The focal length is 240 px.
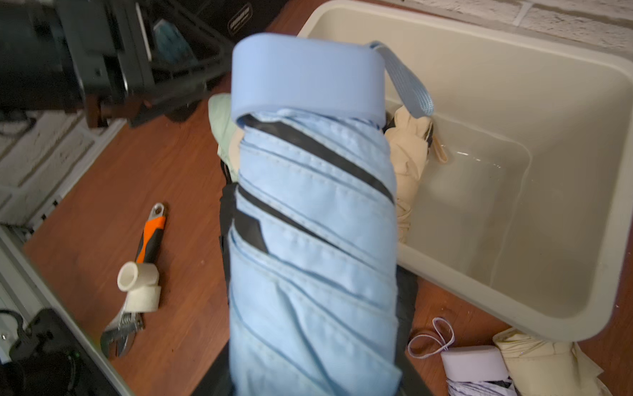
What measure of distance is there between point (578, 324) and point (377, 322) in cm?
16.5

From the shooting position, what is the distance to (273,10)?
469 mm

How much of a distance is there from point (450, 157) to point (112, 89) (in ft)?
1.187

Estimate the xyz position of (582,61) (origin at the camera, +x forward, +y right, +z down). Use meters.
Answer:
(0.202, 0.221, -0.105)

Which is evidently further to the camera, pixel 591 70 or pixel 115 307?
pixel 115 307

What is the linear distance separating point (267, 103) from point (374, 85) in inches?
1.30

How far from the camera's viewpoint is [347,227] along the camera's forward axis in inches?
2.61

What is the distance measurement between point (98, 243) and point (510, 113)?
1.966 ft

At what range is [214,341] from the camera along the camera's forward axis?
0.310m

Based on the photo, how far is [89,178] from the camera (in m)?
0.430

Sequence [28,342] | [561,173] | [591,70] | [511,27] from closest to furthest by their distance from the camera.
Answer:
[591,70] → [561,173] → [28,342] → [511,27]

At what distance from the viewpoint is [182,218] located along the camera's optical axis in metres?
0.374

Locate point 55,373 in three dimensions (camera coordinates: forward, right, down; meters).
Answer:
(0.298, -0.328, 0.206)

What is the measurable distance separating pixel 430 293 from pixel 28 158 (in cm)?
68.3

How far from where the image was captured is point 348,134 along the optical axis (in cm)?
6.9

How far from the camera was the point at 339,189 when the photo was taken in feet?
0.218

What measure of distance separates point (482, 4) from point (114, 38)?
502 mm

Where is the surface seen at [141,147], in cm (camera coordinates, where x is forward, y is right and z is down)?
(43.1, -31.8, -8.5)

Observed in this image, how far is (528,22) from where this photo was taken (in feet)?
1.241

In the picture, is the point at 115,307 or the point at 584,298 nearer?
the point at 584,298

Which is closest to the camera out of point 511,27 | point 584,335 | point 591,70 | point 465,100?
point 584,335

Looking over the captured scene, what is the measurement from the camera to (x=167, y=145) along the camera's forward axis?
1.388 feet

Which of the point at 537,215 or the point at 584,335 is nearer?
the point at 584,335
